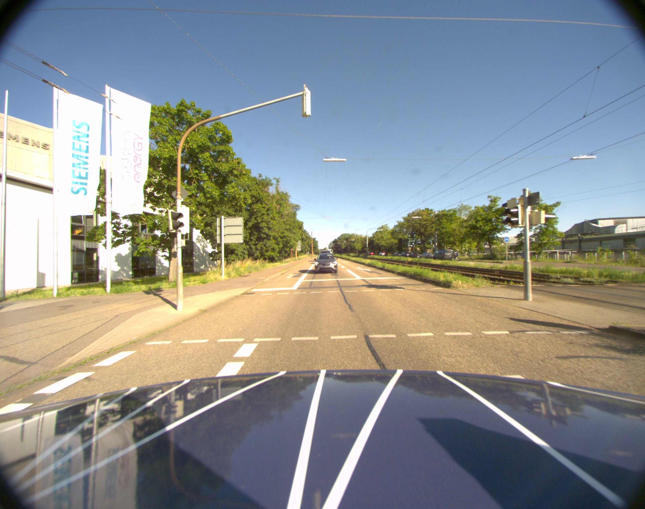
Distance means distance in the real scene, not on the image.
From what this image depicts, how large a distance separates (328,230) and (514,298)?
62.2m

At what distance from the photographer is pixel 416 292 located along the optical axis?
362 inches

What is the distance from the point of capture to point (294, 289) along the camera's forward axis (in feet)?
36.1

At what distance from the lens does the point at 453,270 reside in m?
18.5

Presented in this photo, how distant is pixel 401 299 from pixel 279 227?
26.5m

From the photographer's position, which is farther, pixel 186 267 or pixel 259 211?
pixel 186 267

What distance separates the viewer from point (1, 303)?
9.70m

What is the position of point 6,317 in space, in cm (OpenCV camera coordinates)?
(-939, 180, 671)

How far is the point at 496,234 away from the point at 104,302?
46550 mm

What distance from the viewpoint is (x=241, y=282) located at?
1387 cm

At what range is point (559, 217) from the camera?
29605mm

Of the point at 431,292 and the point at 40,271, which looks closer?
the point at 431,292

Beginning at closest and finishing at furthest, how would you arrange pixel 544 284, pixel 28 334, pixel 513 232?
pixel 28 334, pixel 513 232, pixel 544 284

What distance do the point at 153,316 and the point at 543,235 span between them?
41.8 m

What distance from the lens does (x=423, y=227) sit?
62.4 meters

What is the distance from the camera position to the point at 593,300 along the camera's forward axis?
688 cm

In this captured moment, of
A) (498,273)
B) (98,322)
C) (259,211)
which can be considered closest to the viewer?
(98,322)

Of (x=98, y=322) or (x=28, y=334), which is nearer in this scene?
(x=28, y=334)

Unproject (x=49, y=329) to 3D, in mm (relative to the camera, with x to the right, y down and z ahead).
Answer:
(-6681, 1755, 5511)

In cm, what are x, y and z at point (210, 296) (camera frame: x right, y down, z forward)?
(-479, 167, 959)

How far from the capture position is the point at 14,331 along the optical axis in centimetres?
539

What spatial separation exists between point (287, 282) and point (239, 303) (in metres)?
5.60

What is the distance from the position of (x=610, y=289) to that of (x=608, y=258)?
26313 millimetres
